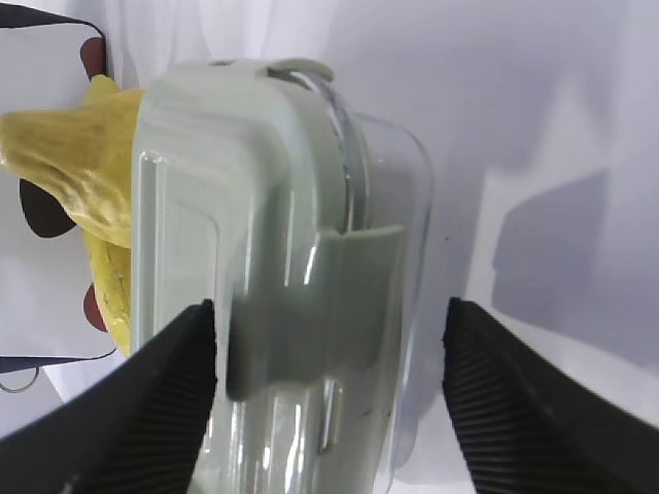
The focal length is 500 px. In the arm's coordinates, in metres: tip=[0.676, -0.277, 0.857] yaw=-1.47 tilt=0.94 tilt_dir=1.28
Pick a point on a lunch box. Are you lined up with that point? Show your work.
Lunch box: at (278, 207)
Spot straight below the gripper: (326, 334)
Error right in the image ≈ 0.004 m
Error up in the image ≈ 0.032 m
Image right, in the arm's axes = (cos(yaw), sin(yaw)) = (cos(-1.47), sin(-1.47)) = (0.101, -0.995)
Image up, in the arm's axes = (-sin(yaw), cos(yaw)) = (0.995, 0.101)
Move = error right * image right + error up * image up = 0.004 * (0.101, -0.995) + 0.032 * (0.995, 0.101) = (0.032, -0.001) m
Target = tip + move = (0.676, -0.277) + (0.032, -0.001) = (0.708, -0.278) m
Length of the move = sqrt(0.032^2 + (-0.001)^2) = 0.032 m
Lined up (within 0.02 m)? 0.032 >= 0.02, so no
